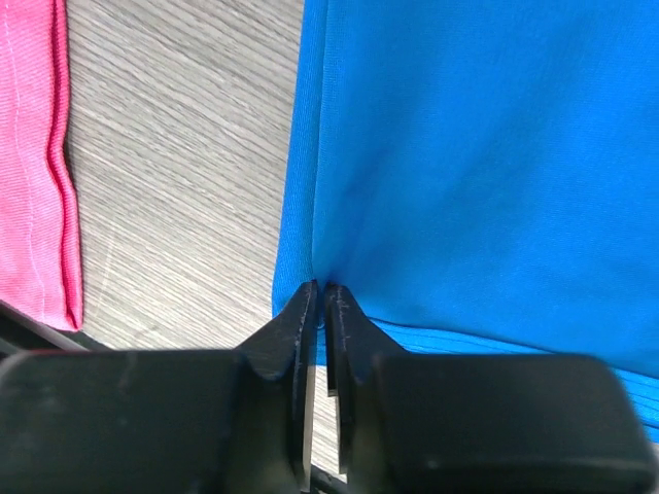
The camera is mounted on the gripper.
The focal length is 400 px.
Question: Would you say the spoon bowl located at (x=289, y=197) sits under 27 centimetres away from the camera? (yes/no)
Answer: not in frame

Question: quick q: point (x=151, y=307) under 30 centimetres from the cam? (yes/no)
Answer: yes

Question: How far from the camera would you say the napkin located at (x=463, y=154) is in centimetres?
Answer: roughly 12.8 centimetres

